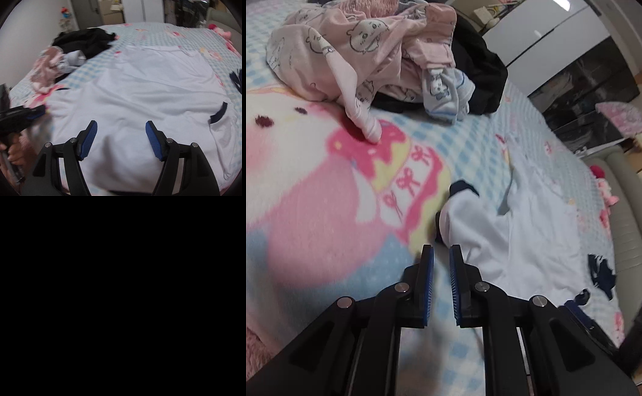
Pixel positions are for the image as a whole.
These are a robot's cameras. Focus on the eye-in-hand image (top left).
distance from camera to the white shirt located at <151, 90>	19.3 cm
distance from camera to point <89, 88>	23.0 cm
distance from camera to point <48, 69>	27.1 cm
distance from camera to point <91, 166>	11.6 cm
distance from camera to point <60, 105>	20.8 cm
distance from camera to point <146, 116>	15.8 cm
